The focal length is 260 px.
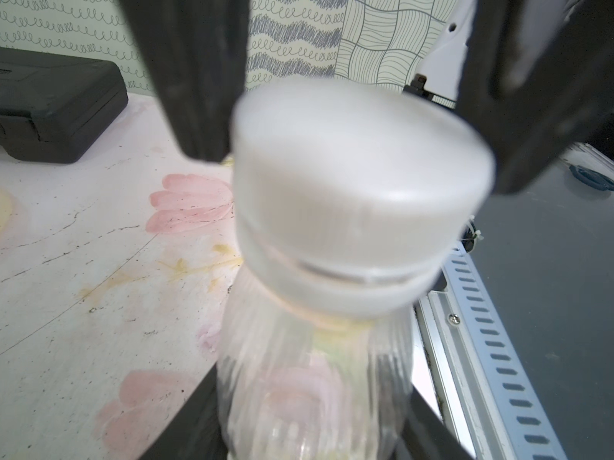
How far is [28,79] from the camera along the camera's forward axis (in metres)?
0.322

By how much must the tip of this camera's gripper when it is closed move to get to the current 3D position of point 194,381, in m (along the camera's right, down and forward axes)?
(-0.083, 0.058, 0.097)

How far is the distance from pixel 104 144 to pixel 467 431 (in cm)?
51.1

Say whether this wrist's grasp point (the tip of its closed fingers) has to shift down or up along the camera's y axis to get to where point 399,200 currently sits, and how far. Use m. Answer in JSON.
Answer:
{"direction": "up", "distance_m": 0.053}

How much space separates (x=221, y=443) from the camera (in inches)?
2.60

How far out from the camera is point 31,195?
28.3 centimetres

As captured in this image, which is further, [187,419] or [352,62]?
[352,62]

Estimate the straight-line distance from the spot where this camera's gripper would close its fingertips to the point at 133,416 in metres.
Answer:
0.157

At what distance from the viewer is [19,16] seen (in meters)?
0.467

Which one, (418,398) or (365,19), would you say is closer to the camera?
(418,398)

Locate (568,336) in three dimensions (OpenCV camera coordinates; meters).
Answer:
(0.262, 0.099, 0.264)

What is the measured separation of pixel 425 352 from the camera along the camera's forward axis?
9.41 inches

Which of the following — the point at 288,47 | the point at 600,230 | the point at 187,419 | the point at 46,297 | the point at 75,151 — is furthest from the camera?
the point at 288,47

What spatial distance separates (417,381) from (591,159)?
0.669 m

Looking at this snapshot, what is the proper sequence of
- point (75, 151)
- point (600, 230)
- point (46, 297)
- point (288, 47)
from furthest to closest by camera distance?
point (288, 47), point (600, 230), point (75, 151), point (46, 297)

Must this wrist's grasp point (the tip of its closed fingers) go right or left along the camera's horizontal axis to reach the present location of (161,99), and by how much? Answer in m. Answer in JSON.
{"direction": "left", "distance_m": 0.017}

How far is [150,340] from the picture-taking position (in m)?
0.207

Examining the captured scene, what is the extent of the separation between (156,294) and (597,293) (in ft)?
1.574

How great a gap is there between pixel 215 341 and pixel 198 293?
0.047 meters

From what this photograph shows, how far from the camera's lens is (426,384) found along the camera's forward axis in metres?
0.219

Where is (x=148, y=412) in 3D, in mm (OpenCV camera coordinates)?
(-109, 117, 178)

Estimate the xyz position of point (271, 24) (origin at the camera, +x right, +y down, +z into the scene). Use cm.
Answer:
(-6.4, -35.0, 46.0)

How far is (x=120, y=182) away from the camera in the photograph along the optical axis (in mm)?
317

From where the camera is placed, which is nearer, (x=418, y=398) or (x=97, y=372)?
(x=418, y=398)

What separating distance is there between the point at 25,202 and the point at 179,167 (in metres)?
0.160

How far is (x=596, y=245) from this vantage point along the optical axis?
14.27 inches

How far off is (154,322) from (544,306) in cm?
39.0
